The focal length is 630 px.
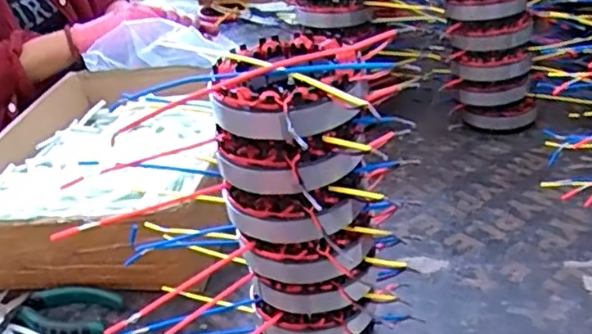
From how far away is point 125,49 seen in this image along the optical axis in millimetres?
795

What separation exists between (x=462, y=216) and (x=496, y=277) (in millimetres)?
89

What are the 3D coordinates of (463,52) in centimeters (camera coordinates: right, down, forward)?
(18.4, -12.5, 68.8)

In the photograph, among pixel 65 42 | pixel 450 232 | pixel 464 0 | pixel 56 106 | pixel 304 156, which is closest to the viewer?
pixel 304 156

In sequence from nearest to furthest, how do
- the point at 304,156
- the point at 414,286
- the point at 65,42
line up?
the point at 304,156 < the point at 414,286 < the point at 65,42

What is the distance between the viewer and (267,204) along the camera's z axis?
0.358m

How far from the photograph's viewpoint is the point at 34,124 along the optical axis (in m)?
0.691

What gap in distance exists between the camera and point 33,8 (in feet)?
3.400

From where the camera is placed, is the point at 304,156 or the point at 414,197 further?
the point at 414,197

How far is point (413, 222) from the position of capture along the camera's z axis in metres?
0.590

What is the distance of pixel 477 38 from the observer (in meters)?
0.672

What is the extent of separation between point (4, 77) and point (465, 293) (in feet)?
2.323

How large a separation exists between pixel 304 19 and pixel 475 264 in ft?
1.053

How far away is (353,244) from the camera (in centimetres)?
37.7

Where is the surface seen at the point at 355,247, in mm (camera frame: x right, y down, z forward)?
(36, 49, 379)

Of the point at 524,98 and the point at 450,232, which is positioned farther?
the point at 524,98

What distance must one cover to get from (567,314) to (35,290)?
17.11 inches

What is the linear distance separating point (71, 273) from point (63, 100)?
0.269m

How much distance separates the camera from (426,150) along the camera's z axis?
2.331ft

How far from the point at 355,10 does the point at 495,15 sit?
0.149m

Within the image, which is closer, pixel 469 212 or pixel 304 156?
pixel 304 156

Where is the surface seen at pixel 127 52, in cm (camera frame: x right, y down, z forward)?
(-21.5, -14.6, 80.1)

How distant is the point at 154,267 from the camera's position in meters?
0.526
